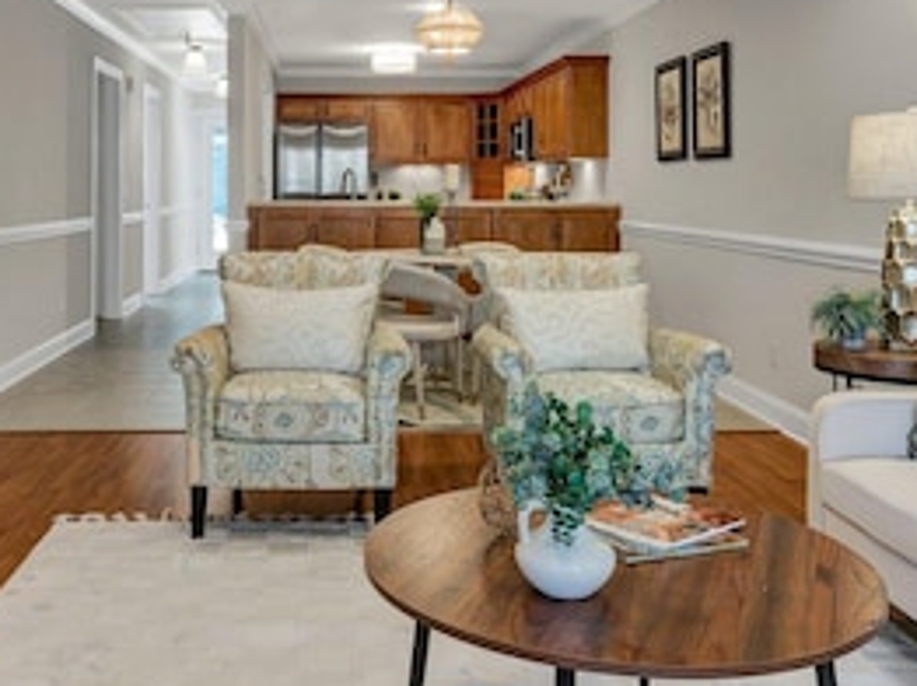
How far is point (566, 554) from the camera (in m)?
1.912
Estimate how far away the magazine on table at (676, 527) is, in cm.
222.5
